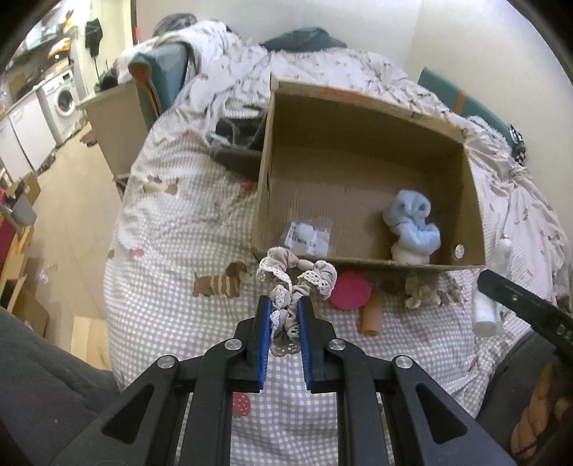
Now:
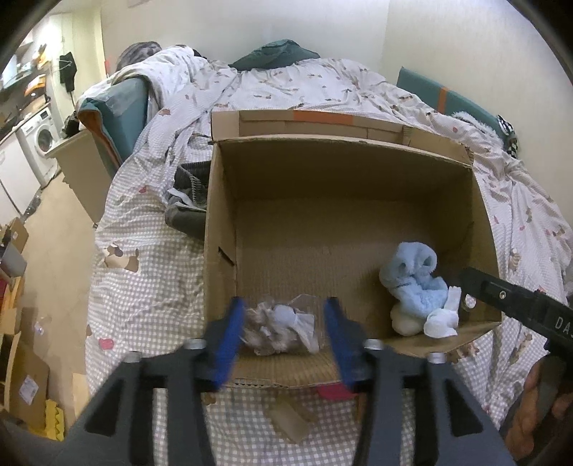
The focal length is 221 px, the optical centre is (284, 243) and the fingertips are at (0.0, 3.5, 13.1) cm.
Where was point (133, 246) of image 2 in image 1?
[174, 176]
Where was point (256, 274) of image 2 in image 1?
[285, 199]
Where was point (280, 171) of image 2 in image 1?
[316, 123]
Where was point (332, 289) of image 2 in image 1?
[345, 219]
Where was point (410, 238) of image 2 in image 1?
[410, 188]
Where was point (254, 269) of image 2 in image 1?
[284, 195]
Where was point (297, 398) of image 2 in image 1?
[310, 301]
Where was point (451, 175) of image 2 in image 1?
[446, 149]
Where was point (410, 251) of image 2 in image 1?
[409, 196]
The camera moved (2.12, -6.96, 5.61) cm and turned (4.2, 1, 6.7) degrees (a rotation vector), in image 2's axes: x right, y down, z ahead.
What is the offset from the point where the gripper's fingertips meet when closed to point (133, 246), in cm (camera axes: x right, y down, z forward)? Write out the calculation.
Match in image 1: (174, 176)
Lens distortion: too large to triangulate
Depth by eye ~ 26.8 cm
Right of the camera ~ -21.9 cm
Down from the camera ~ 0.4 cm
From the fingertips = (right, down, depth) - fingertips = (-21.9, 0.4, 26.8) - (0.0, 3.5, 13.1) = (-21.9, -3.1, 13.7) cm
Would the fingertips close on that exact spot? no
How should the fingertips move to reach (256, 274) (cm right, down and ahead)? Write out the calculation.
Match in image 1: (285, 199)
Lens distortion: small
Without the rotation = (285, 199) rotated by (-4.2, -1, -6.7) degrees = (277, 216)
Parallax in y = 216 - 274 = -58 px
Pixels from centre = 216 - 243 = -27 px
Depth = (focal length * move down - pixels from centre * move ahead) / parallax = (221 * (-6.96) - (-27) * 5.61) / (-58) = (-1538.16 - (-151.47)) / (-58) = -1386.69 / (-58) = 23.9 cm
Right of the camera = (x - centre x) * depth / focal length = (256 - 284) * 23.9 / 221 = -3.0 cm
Down from the camera = (y - centre y) * depth / focal length = (274 - 243) * 23.9 / 221 = 3.4 cm
From the fingertips = (right, down, depth) - fingertips = (-3.0, 3.4, 23.9) - (0.0, 3.5, 13.1) = (-3.0, -0.1, 10.8) cm
Would the fingertips close on that exact spot? no
